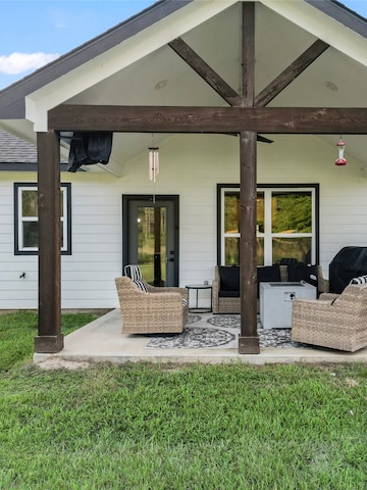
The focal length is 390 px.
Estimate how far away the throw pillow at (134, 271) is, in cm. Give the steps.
Endpoints: (122, 272), (141, 272)
True size ~ 27.0 cm
Apparent size = 141 - 122 = 19 px
Depth = focal length * true size / apparent size = 390 * 27.0 / 19 = 554.2 cm
